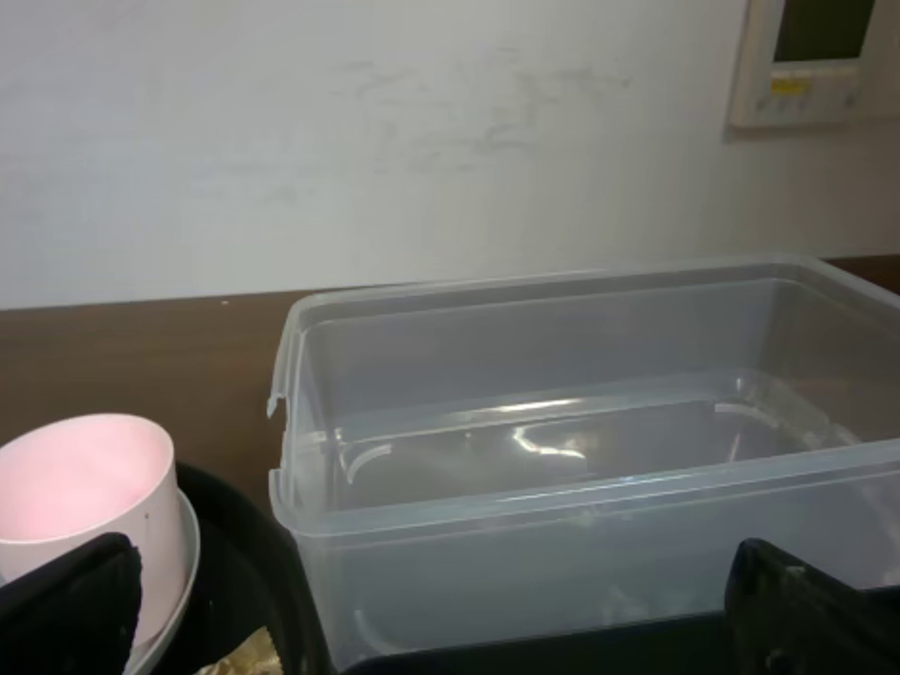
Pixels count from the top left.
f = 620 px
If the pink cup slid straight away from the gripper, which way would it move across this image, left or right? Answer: Left
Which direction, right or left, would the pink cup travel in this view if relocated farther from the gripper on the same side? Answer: Left
